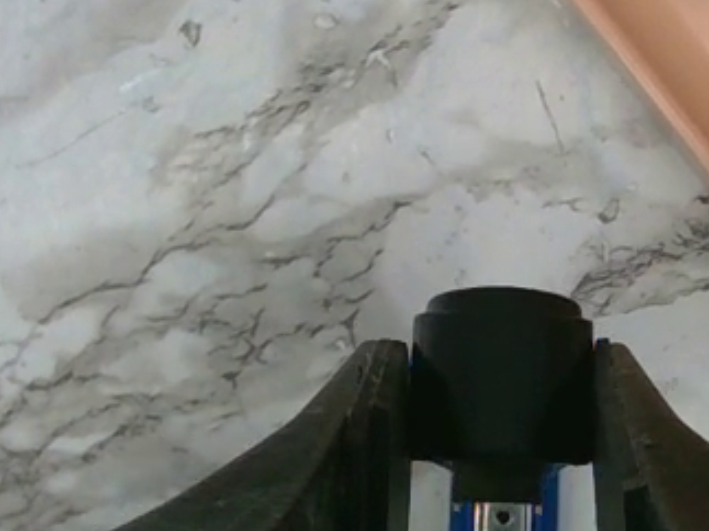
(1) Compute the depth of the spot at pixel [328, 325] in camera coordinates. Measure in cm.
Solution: 30.2 centimeters
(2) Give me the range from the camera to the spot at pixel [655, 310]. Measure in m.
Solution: 0.278 meters
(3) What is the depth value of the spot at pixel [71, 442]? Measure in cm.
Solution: 32.6 centimeters
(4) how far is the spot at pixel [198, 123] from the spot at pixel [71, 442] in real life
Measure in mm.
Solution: 110 millimeters
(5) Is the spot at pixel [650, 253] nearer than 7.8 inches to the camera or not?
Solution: no
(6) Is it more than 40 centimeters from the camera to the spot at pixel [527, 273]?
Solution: no
